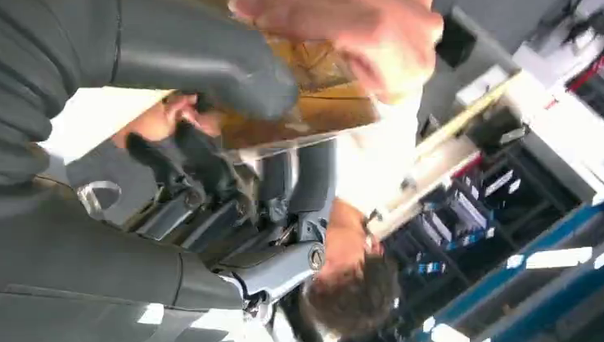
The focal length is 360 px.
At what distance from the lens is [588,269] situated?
125.32 inches

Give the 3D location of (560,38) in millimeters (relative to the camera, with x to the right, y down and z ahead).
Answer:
(2925, -1508, 4069)

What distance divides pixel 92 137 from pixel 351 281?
563mm

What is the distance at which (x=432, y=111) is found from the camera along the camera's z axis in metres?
2.593

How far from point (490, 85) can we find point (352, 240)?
215.7cm

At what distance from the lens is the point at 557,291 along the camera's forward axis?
3.138 meters

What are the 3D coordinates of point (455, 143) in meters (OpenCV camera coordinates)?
(1.180, -0.210, 2.750)

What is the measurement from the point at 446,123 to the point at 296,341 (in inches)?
67.57

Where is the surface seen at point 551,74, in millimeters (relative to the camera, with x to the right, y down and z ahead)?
(2886, -1124, 4151)

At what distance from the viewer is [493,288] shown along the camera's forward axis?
168.19 inches

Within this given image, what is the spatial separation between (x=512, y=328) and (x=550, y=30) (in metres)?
3.317

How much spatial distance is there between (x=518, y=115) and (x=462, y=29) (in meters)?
0.765

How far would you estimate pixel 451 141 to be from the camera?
276.3 centimetres

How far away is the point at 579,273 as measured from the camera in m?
3.184

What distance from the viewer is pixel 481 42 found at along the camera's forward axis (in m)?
2.558

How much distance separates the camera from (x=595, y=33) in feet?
12.760

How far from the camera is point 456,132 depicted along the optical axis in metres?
2.734
